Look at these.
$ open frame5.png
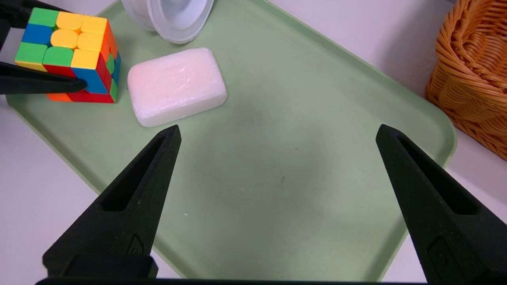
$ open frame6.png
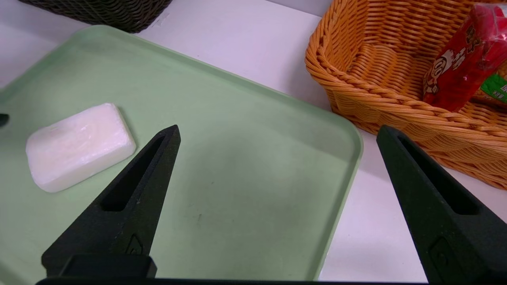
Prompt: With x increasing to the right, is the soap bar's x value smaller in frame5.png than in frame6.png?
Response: No.

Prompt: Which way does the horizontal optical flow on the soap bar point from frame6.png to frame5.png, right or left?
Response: Right.

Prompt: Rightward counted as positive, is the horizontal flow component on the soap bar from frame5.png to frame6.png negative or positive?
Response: Negative.

